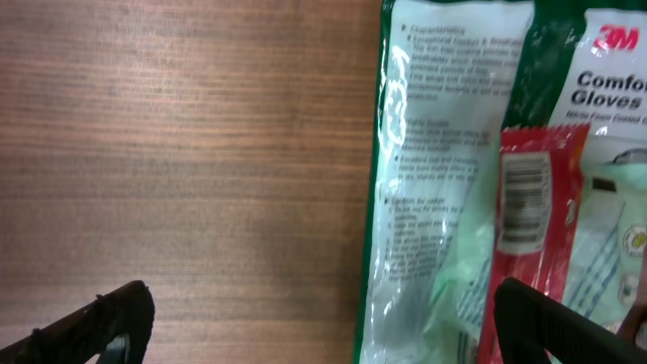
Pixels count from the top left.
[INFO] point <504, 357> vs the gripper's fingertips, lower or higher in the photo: lower
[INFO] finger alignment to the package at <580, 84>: right by 4.0 inches and up by 2.0 inches
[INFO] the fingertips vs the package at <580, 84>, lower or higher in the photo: lower
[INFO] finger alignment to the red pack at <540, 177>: right by 2.6 inches and up by 1.2 inches
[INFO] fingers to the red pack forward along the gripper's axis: 0.7 inches
